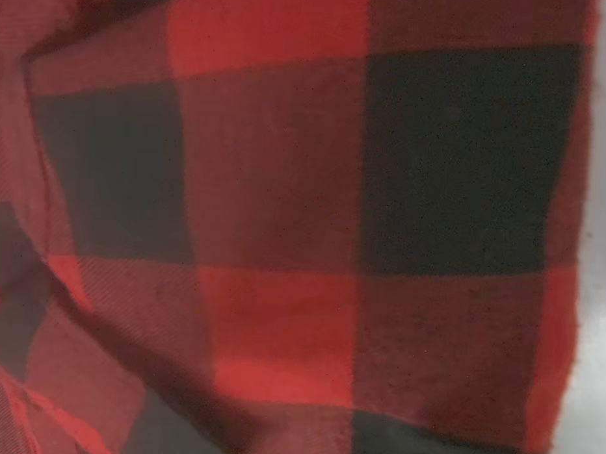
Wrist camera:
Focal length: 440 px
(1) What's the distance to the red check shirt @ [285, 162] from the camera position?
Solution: Around 0.102 meters.
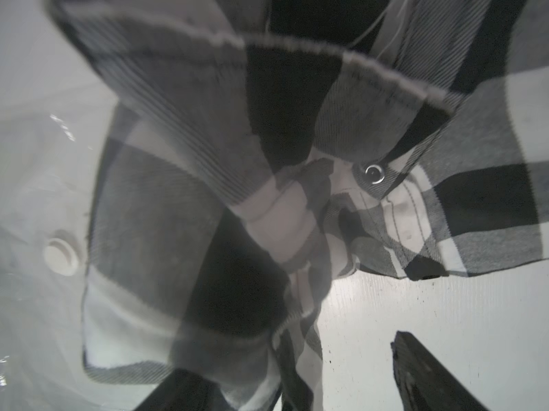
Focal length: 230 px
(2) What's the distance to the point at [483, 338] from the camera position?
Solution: Around 0.218 meters.
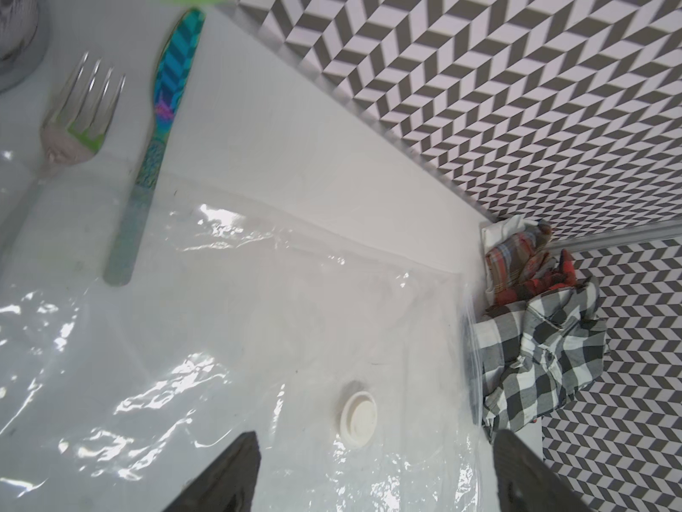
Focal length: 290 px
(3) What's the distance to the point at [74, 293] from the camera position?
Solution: Around 0.199 meters.
